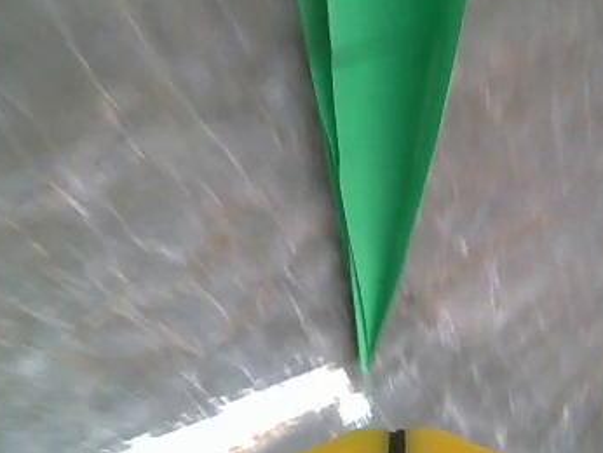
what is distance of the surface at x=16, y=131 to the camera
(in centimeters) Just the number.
15.6

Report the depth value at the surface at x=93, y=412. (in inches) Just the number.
6.8

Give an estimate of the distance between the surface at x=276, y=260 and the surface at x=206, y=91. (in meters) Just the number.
0.049

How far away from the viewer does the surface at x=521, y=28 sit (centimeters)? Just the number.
22.4

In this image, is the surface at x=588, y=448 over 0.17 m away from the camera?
yes

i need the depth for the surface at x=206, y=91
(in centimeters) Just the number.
17.5

